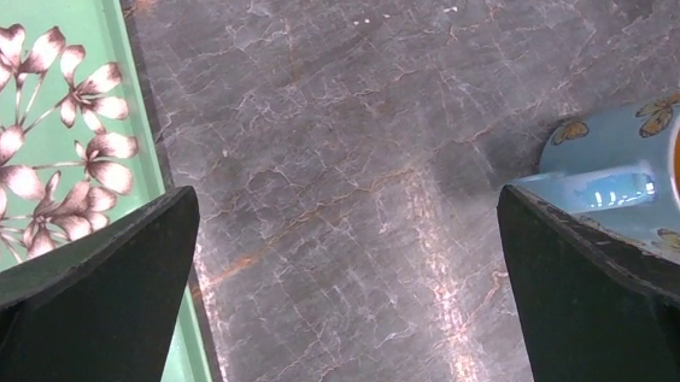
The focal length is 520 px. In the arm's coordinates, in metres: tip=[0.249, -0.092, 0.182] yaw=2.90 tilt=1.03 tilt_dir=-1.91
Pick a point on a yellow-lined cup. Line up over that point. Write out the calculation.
Yellow-lined cup: at (670, 188)
Spot straight below the gripper: (304, 203)
Gap right in the image ≈ 0.153 m
Gap up in the image ≈ 0.005 m
Image right, in the arm's axes = (cos(yaw), sin(yaw)) = (cos(2.90), sin(2.90)) = (-0.971, 0.239)
Image up, in the arm's axes = (-sin(yaw), cos(yaw)) = (-0.239, -0.971)
Move = gap right × image right + gap up × image up = 0.153 × (-0.971, 0.239) + 0.005 × (-0.239, -0.971) = (-0.150, 0.032) m
Goal = tip + move = (0.249, -0.092) + (-0.150, 0.032) = (0.099, -0.060) m
Distance to move = √((-0.150)² + 0.032²) = 0.153 m
Already lined up (within 0.02 m)? 0.153 ≥ 0.02, so no
